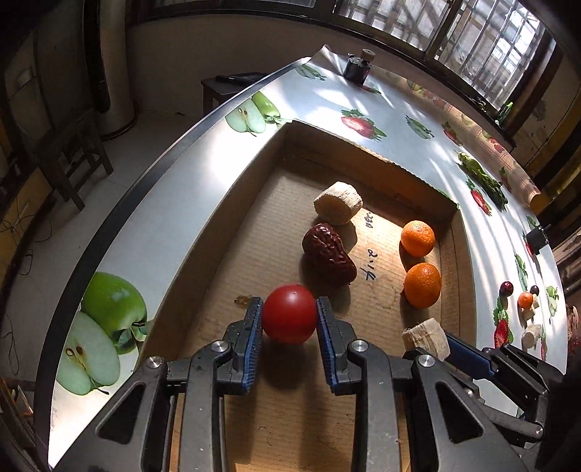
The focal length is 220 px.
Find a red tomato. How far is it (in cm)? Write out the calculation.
Pixel: (289, 318)
Edges: (262, 314), (316, 314)
Size in the image = 316 - 262 = 54 px
True size: about 2.7 cm
Distance = focal length * true size / size in the image = 220 * 2.7 / 54 = 11.0 cm
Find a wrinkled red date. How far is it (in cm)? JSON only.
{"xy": [329, 257], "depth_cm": 13.7}
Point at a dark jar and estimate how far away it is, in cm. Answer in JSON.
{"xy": [358, 67], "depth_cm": 37.7}
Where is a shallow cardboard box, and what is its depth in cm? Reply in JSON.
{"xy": [254, 225], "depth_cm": 16.3}
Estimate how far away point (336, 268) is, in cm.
13.8
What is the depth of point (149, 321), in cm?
11.2
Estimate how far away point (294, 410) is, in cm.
10.8
